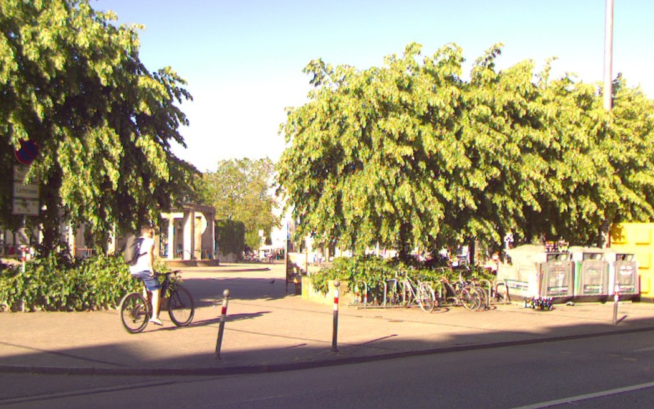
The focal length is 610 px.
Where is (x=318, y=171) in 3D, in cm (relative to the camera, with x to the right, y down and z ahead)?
(-26, -88, 1732)

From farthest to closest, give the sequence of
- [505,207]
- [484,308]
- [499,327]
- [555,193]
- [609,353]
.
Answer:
1. [555,193]
2. [505,207]
3. [484,308]
4. [499,327]
5. [609,353]

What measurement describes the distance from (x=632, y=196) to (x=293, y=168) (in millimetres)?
11248

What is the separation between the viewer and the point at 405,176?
1653 cm

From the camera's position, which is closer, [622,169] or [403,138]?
[403,138]

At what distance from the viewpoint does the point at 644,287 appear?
20847mm

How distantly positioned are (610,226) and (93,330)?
1771cm

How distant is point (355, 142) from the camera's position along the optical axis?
16615 mm

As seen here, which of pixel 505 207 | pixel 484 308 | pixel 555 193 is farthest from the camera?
pixel 555 193

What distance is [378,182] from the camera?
1559cm

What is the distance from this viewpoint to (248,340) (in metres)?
9.81

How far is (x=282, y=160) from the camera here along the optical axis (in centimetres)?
1781

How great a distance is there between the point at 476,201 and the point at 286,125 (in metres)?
6.06

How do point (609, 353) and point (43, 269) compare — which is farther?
point (43, 269)

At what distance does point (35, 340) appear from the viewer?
886 cm

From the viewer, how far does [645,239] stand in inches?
824

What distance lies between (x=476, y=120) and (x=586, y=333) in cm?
673

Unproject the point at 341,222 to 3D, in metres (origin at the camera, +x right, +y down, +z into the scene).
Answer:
(0.35, 0.48, 16.94)

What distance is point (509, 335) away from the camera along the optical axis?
11.6 metres

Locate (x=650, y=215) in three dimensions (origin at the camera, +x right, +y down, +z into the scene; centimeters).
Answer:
(1153, 44, 2375)

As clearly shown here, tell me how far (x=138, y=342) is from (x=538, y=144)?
47.4 feet

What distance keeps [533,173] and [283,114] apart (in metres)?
7.19

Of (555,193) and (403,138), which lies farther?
(555,193)
